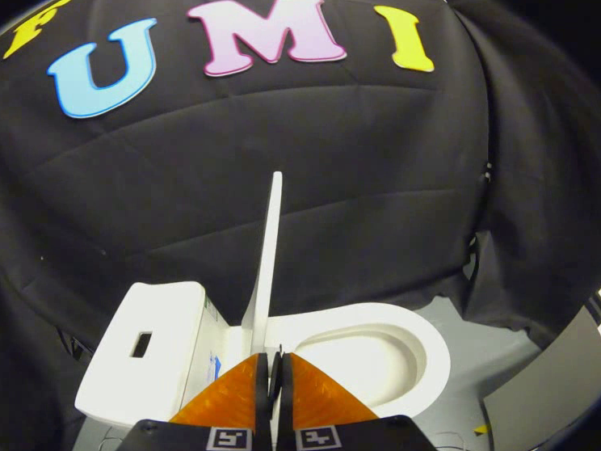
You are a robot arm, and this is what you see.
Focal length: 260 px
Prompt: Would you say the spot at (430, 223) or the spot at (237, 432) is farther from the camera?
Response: The spot at (430, 223).

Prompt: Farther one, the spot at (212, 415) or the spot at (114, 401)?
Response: The spot at (114, 401).

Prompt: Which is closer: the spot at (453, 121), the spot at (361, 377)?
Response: The spot at (361, 377).

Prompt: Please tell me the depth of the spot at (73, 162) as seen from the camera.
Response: 49.8 cm.

